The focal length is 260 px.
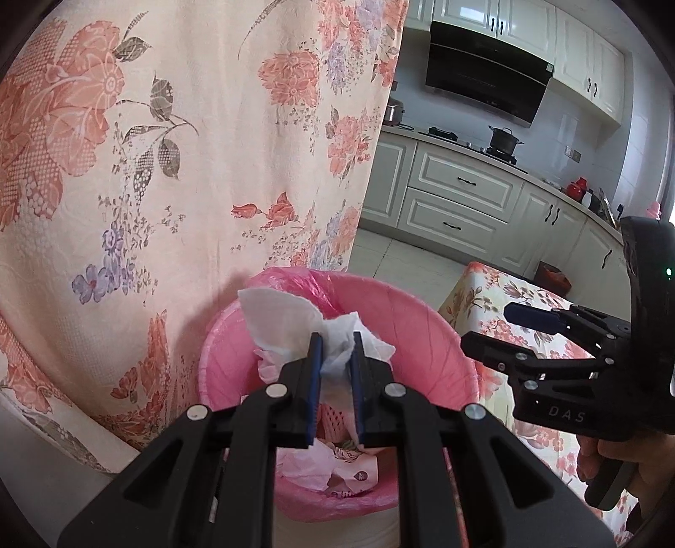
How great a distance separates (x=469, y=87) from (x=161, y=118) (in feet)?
6.952

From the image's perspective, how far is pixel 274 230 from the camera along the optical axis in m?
0.301

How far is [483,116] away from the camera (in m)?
1.506

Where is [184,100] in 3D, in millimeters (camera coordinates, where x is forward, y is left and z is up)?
(126, 106, 124)

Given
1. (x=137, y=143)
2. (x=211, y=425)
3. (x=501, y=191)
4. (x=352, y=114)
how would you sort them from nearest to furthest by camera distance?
(x=211, y=425) < (x=137, y=143) < (x=352, y=114) < (x=501, y=191)

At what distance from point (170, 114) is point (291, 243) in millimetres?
229

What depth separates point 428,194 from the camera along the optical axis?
157.0 centimetres

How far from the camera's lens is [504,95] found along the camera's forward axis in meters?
1.250

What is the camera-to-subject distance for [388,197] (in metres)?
1.693

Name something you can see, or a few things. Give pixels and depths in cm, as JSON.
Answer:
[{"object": "tissue", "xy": [287, 321], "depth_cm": 13.4}]

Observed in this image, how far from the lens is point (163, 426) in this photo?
14.5 centimetres

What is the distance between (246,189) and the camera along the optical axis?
0.767 feet

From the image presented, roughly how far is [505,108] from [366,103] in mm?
1822

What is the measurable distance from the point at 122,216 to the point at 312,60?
23.1 centimetres

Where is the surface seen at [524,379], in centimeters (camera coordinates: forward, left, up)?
(9.8, -9.4, -5.1)

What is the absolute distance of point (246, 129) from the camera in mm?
197

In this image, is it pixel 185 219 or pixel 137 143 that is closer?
pixel 137 143

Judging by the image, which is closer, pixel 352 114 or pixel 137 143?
pixel 137 143
